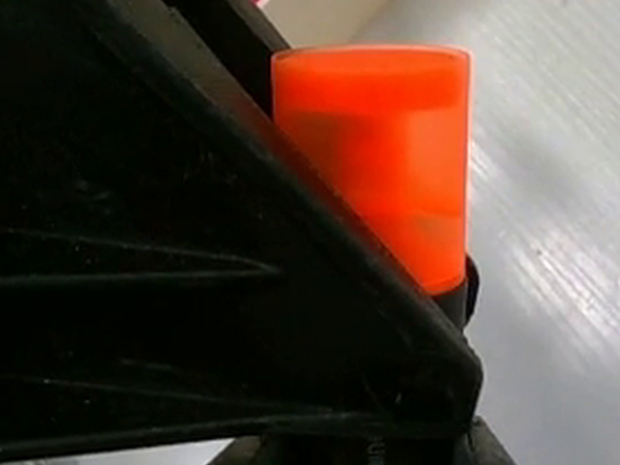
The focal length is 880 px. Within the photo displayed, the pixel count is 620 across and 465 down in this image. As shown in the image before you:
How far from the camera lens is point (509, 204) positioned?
35.3cm

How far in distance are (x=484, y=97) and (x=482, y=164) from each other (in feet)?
0.092

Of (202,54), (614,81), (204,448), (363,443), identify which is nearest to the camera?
(202,54)

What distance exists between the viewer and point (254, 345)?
4.41 inches

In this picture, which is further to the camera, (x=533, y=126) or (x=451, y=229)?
(x=533, y=126)

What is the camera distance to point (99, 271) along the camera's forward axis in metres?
0.104

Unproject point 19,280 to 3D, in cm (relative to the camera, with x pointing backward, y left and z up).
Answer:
(-10.1, 3.2, -0.6)

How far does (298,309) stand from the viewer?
4.34 inches

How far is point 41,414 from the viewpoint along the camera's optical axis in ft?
0.359

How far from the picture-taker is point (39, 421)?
4.29 inches

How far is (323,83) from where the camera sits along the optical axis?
112mm

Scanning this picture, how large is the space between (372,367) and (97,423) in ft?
0.115

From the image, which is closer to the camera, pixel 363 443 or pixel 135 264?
pixel 135 264

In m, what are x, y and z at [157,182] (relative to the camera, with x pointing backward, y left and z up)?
(-0.102, 0.017, 0.005)

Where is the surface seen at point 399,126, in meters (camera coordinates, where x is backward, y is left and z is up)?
(-0.112, -0.011, 0.013)

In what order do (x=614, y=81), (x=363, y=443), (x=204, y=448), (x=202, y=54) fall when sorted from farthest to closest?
(x=204, y=448)
(x=614, y=81)
(x=363, y=443)
(x=202, y=54)

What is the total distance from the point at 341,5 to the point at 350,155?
0.254 m

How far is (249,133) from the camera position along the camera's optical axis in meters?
0.100

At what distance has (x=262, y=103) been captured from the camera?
131 millimetres

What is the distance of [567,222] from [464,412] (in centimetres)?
24.0
